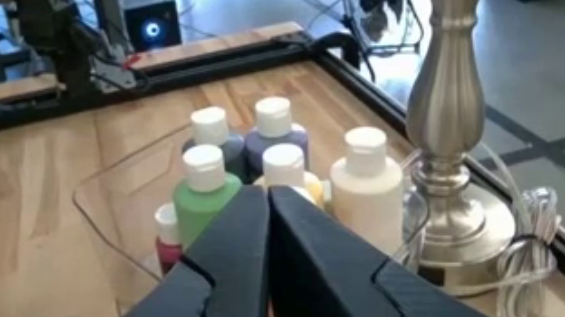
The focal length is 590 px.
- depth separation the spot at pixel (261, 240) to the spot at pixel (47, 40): 0.679 m
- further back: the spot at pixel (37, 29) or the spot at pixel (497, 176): the spot at pixel (37, 29)
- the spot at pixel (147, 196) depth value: 0.651 m
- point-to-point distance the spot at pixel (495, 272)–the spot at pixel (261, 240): 0.451 m
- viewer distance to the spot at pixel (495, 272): 0.493 m
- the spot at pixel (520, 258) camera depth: 0.493 m
